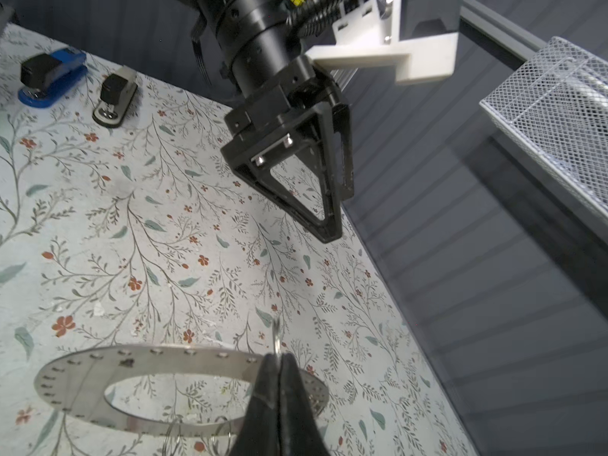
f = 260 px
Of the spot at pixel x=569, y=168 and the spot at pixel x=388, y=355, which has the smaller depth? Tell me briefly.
The spot at pixel x=569, y=168 is nearer.
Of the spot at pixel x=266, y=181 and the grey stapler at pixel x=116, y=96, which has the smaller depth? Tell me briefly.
The spot at pixel x=266, y=181 is nearer.
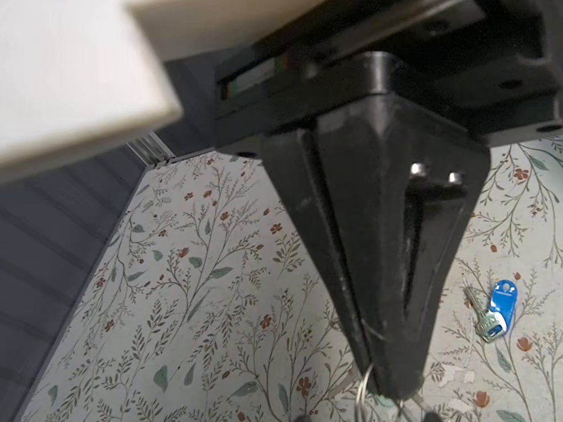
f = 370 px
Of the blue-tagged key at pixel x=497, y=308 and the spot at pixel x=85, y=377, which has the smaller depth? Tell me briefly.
The blue-tagged key at pixel x=497, y=308 is nearer.
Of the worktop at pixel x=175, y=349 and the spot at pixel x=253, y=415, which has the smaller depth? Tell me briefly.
The spot at pixel x=253, y=415 is nearer.
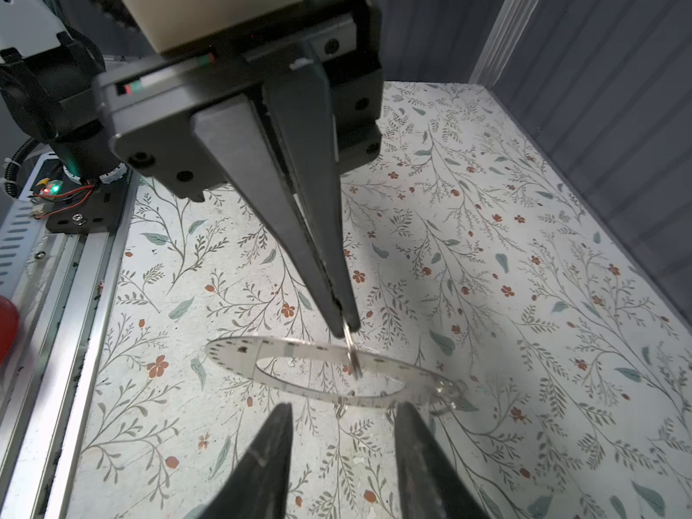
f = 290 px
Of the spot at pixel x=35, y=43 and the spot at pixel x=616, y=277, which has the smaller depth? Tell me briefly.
The spot at pixel x=35, y=43 is nearer.
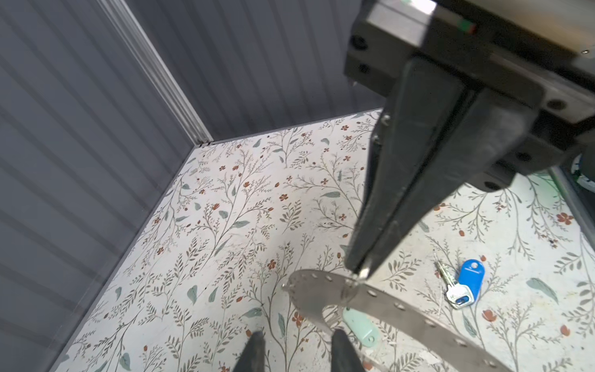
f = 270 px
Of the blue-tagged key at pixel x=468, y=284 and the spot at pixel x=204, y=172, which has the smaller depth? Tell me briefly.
The blue-tagged key at pixel x=468, y=284 is nearer.
